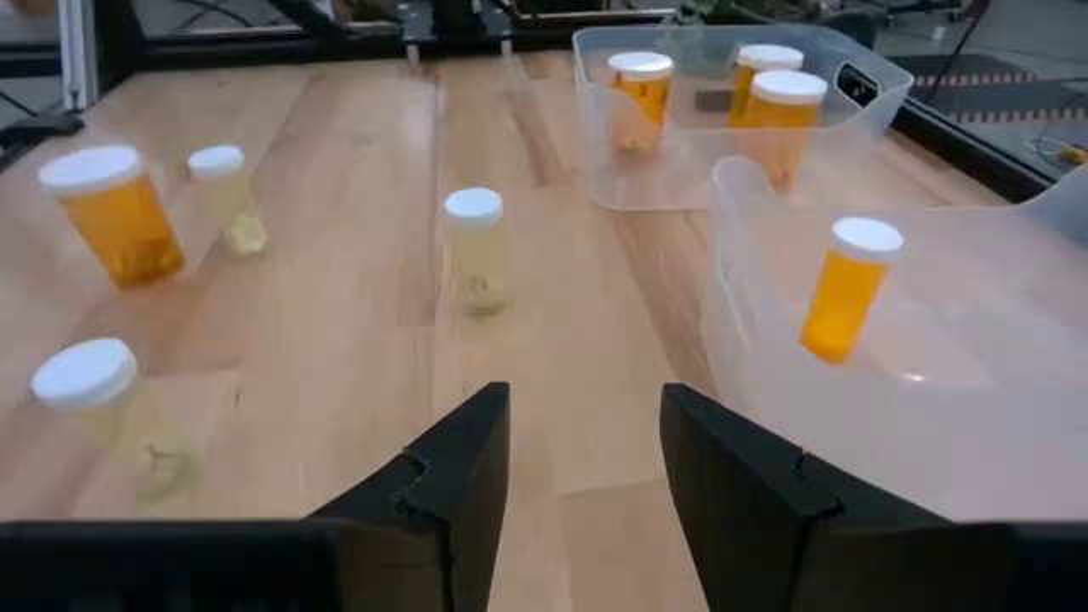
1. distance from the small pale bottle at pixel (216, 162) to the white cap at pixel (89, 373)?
~15.9 centimetres
